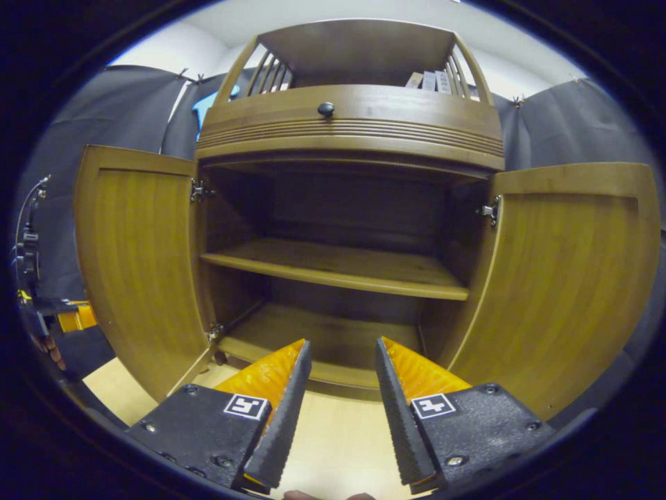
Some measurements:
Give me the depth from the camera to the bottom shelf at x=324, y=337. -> That's 640 millimeters.
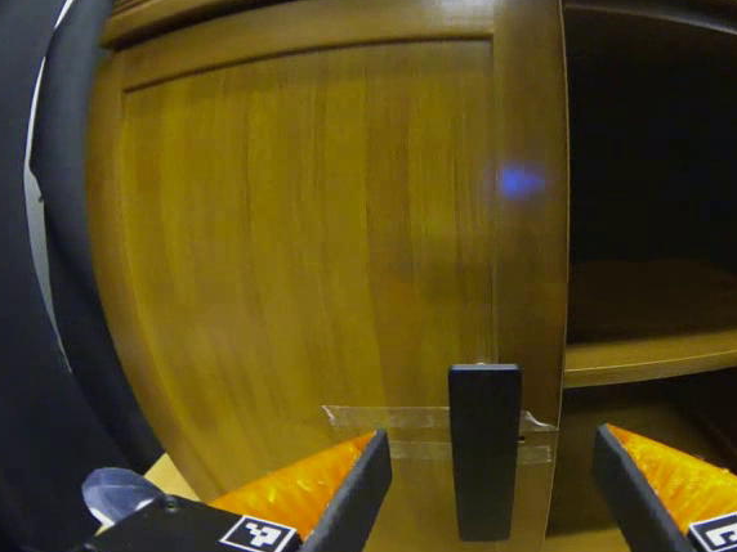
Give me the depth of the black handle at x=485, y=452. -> That's 172 millimeters.
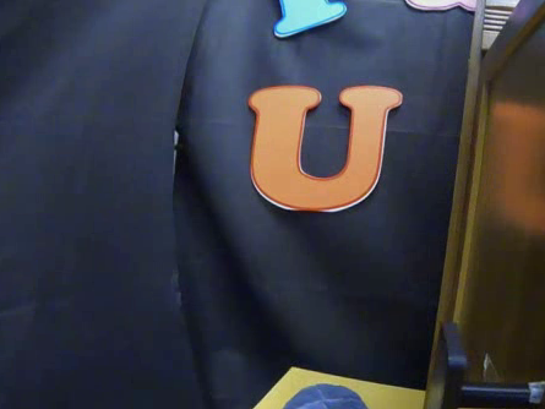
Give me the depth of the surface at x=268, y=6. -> That's 806 millimeters.
